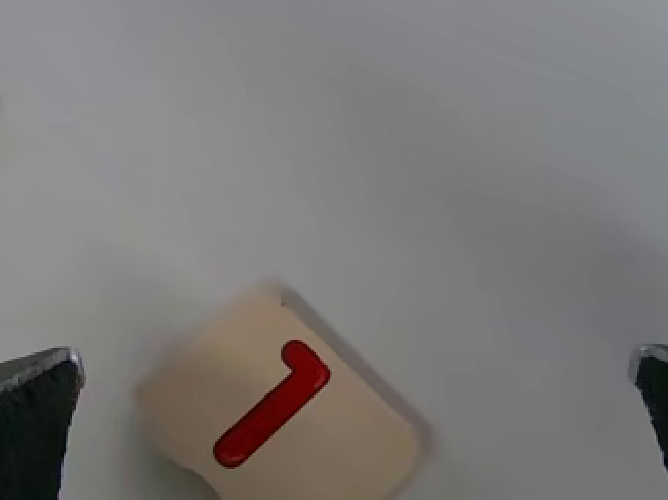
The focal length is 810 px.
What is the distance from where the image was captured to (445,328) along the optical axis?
0.127 metres

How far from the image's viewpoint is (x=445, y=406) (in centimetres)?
12.1

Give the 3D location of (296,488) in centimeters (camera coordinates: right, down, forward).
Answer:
(-0.5, 3.4, 11.2)

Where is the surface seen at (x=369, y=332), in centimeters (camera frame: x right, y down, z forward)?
(0.5, 1.3, 12.5)

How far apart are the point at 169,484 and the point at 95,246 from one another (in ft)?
0.133

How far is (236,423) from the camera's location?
4.49 inches

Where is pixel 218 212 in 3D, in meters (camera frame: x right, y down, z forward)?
(-0.019, -0.006, 0.132)

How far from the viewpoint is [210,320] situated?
0.123 m

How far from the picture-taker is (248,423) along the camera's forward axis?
0.114 meters

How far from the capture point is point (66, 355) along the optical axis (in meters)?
0.101

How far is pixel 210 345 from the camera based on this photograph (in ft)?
0.393

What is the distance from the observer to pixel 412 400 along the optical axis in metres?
0.121

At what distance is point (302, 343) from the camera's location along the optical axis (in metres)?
0.121

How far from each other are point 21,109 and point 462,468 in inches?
3.76
